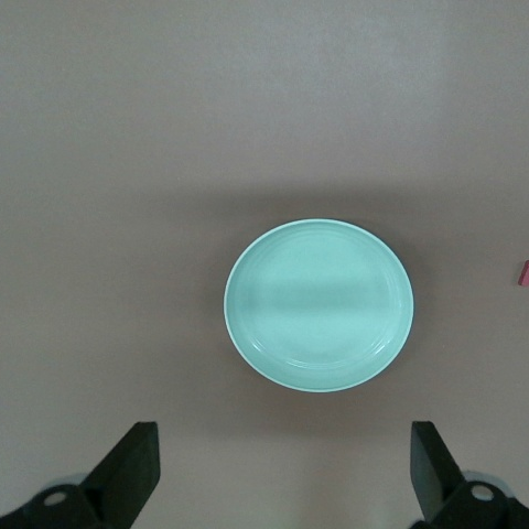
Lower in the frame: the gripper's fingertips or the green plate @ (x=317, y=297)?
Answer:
the gripper's fingertips
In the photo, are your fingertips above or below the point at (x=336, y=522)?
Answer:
above
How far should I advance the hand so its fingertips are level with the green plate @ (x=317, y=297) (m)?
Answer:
0.299 m
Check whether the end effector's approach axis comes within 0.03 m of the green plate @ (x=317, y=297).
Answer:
yes
